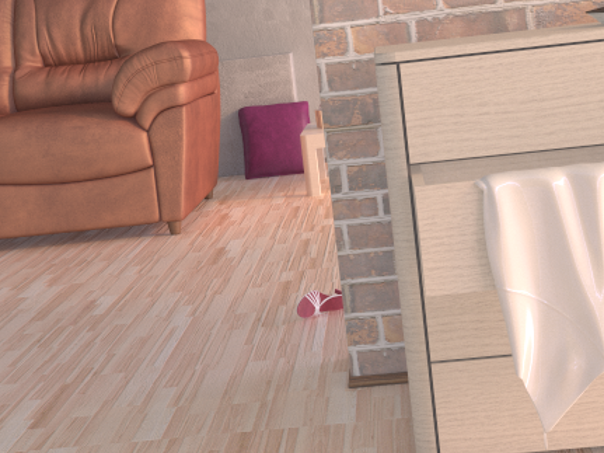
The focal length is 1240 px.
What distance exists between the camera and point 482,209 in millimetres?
1553

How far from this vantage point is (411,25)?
2176 mm

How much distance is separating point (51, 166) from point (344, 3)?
2220 mm

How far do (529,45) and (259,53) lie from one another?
418 centimetres

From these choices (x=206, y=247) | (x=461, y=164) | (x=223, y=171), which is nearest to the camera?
(x=461, y=164)

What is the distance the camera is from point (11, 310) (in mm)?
3307

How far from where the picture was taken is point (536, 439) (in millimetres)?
1816

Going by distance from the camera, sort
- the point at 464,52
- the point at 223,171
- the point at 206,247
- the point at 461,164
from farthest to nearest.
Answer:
1. the point at 223,171
2. the point at 206,247
3. the point at 461,164
4. the point at 464,52

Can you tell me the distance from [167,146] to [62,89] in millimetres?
783

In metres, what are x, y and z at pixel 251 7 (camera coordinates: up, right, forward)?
(1.03, -0.24, 5.80)

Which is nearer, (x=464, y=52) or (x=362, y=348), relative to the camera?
(x=464, y=52)

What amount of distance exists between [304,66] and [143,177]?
5.99 feet

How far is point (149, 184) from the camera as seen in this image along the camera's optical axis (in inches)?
165

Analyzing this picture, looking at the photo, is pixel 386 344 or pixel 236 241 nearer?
pixel 386 344

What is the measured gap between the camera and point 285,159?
5.53 meters

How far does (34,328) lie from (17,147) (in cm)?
128

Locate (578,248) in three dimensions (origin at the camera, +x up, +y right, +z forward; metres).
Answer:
(-0.03, 0.34, 1.53)

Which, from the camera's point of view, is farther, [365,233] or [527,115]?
[365,233]

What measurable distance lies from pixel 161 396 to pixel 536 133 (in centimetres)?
98

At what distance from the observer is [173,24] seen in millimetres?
4808

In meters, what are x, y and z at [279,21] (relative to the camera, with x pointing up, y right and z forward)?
(0.96, -0.11, 5.80)

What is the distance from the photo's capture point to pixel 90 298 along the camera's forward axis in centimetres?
336

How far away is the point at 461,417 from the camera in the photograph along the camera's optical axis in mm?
1817
